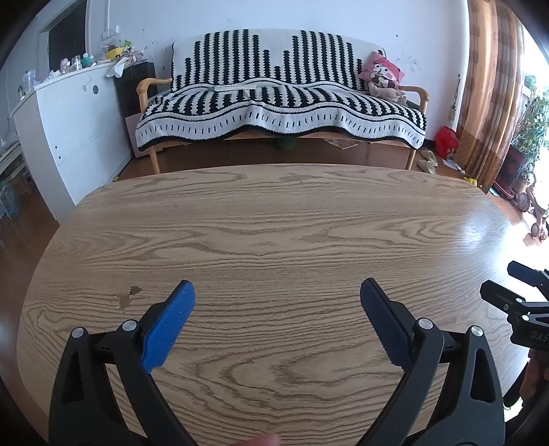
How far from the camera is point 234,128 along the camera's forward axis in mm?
901

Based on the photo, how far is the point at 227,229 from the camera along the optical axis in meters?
0.291

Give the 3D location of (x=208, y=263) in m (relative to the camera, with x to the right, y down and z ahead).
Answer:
(-0.084, 0.050, 0.249)

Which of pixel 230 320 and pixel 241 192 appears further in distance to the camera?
pixel 241 192

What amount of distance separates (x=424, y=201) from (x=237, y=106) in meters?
0.842

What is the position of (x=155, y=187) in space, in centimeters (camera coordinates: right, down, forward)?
(-23.7, -6.9, 36.6)

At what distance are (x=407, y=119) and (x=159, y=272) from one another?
127.7 cm

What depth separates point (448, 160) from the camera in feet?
5.339

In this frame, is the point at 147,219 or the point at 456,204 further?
the point at 456,204

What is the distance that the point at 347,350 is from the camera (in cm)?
17.4

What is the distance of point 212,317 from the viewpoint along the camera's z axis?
0.652ft

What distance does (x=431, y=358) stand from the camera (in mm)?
44

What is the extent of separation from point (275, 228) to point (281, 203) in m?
0.054

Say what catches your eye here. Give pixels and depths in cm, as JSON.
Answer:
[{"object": "tabletop", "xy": [274, 220], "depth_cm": 30.5}]

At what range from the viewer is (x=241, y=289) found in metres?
0.225

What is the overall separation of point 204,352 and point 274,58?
1544 millimetres

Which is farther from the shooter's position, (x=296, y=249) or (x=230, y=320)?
(x=296, y=249)

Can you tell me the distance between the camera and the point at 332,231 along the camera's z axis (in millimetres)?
292
